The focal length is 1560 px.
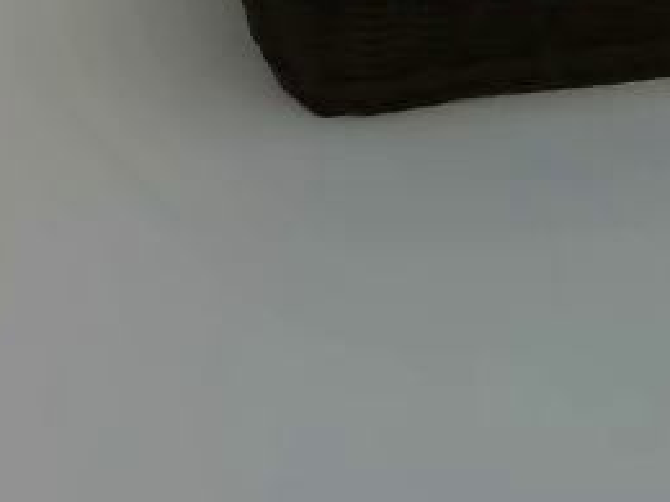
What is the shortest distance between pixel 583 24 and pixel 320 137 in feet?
0.32

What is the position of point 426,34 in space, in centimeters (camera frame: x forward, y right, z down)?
(50.6, 2.9, -6.9)

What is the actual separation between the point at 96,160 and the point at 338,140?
8.0 centimetres

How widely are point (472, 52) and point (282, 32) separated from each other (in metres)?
0.06

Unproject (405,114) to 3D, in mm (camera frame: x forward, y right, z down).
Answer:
(543, 24, -47)

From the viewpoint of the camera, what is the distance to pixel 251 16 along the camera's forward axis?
50.5 cm

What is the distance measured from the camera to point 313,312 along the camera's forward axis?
18.96 inches

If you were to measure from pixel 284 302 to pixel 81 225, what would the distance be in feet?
0.24

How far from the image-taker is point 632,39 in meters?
0.52

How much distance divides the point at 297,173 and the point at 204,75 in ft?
0.20

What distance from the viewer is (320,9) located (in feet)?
1.59

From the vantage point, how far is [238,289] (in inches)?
19.28

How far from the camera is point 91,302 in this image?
49.0 cm

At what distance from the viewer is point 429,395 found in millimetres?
455

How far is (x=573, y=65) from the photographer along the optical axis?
20.88 inches

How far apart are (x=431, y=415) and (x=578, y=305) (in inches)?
2.45

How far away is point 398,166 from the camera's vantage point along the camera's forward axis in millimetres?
525

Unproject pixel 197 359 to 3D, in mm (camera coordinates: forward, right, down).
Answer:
(471, -41, 32)
